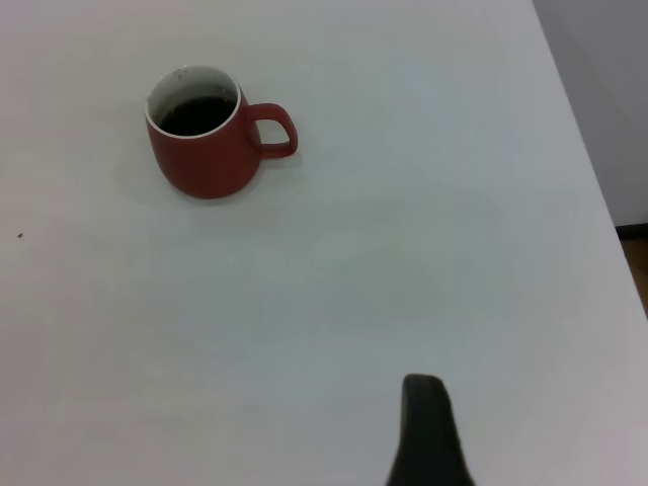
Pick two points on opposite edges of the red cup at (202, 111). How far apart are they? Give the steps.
Real size: about 11.1 cm
Edges: (175, 70), (250, 180)
Size in the image = sqrt((250 - 175)^2 + (180 - 70)^2) = 133 px
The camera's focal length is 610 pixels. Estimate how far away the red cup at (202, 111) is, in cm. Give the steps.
Distance from the camera = focal length * real size / size in the image = 610 * 11.1 / 133 = 50.9 cm
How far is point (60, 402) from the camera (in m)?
0.47
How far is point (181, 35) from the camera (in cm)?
65.5
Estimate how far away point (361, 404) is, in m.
0.47
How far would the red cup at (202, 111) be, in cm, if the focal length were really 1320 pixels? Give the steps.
Distance from the camera = focal length * real size / size in the image = 1320 * 11.1 / 133 = 110.2 cm
